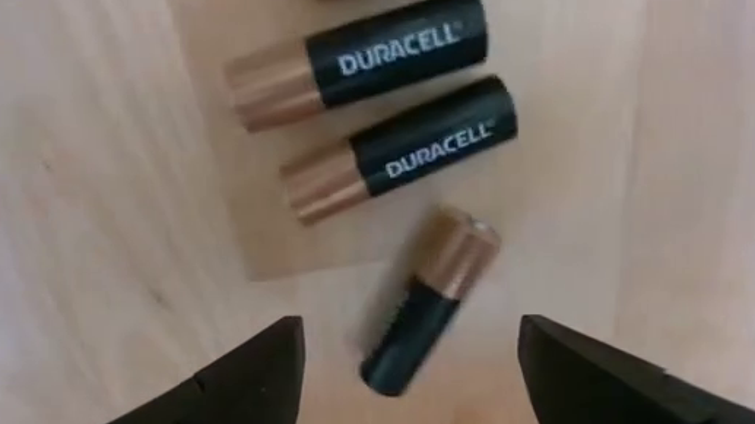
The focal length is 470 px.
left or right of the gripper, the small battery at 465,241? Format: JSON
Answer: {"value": "right"}
